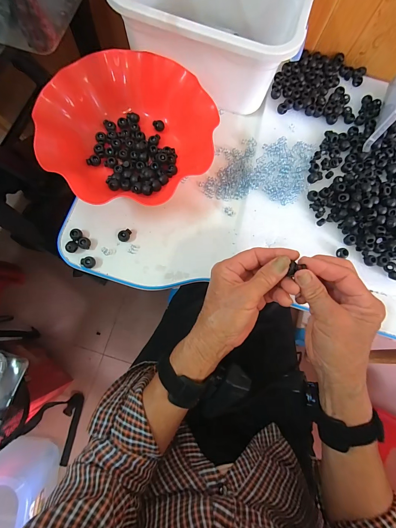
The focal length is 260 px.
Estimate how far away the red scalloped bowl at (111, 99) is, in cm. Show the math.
Edges: (32, 120), (219, 120)
True size ≈ 25.6 cm
Size in pixels = 219 - 32 = 187 px
Distance from the camera = focal length × true size / size in pixels = 260 × 25.6 / 187 = 35.6 cm
